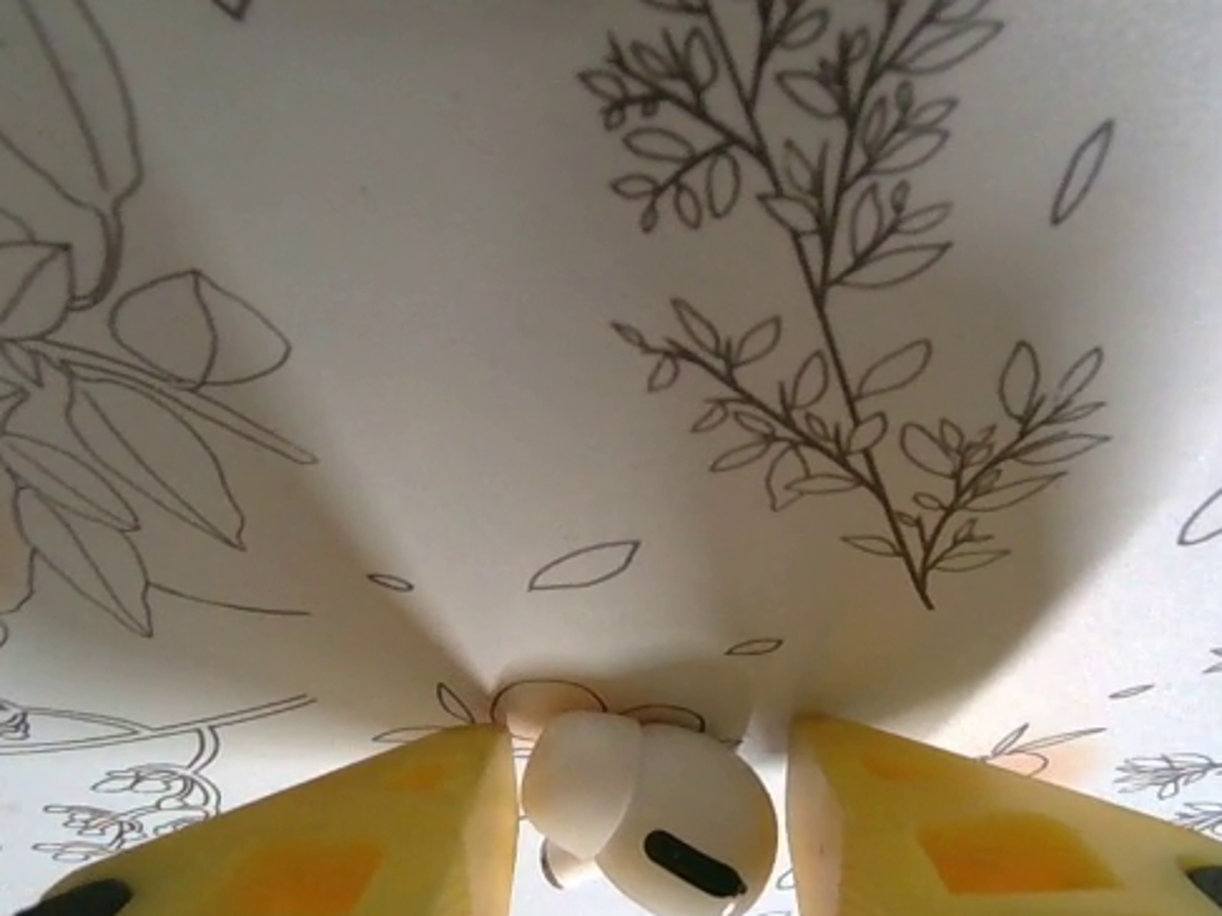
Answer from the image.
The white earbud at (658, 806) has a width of 15 millimeters.
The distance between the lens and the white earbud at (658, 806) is 84 millimeters.
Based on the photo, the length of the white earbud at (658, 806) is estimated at 23 millimeters.
